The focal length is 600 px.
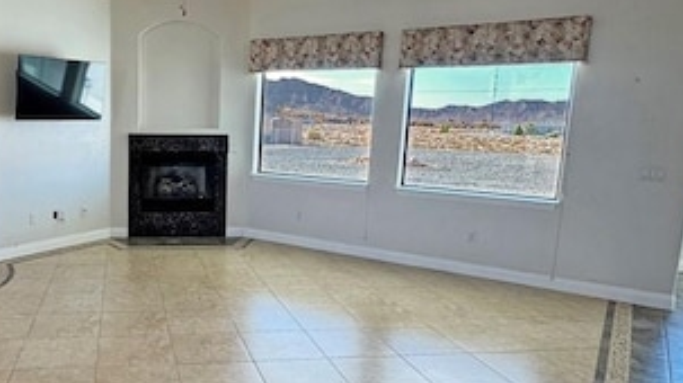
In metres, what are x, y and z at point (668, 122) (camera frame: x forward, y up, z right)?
(5.78, 0.55, 2.58)

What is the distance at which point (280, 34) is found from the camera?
278 inches

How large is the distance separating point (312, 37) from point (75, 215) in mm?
3388

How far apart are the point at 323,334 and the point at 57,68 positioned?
3.92m

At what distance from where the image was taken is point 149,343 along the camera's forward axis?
154 inches

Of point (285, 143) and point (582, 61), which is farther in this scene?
point (285, 143)

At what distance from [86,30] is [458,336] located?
16.4ft

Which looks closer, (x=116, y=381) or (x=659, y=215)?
(x=116, y=381)

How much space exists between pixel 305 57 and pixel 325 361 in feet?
13.0

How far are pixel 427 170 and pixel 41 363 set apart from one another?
4483 mm

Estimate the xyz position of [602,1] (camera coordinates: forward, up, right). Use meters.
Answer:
(5.88, 1.61, 2.11)

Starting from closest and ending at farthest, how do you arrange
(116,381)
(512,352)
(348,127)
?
(116,381) → (512,352) → (348,127)

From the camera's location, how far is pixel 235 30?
717 centimetres

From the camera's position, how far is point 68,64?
19.5ft

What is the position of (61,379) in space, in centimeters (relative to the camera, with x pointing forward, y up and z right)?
(324, -112, -166)

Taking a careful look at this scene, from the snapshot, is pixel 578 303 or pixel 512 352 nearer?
pixel 512 352

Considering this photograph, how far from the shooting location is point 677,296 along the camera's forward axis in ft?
20.8

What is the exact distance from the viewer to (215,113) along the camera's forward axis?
7.26m

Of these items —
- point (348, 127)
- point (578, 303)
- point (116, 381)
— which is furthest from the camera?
point (348, 127)

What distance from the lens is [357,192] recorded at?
697cm

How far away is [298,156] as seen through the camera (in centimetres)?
730

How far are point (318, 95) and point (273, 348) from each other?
3758 millimetres

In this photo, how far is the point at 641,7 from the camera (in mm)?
5778
